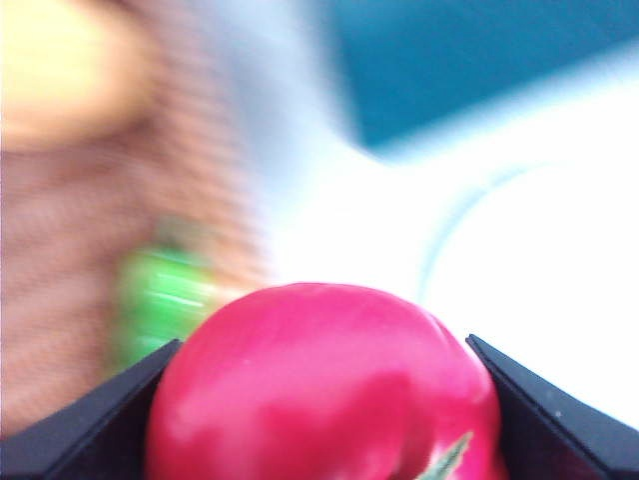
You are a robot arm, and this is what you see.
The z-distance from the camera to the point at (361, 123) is 271 mm.
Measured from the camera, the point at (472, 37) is 279 mm away.
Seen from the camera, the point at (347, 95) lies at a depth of 267 mm.
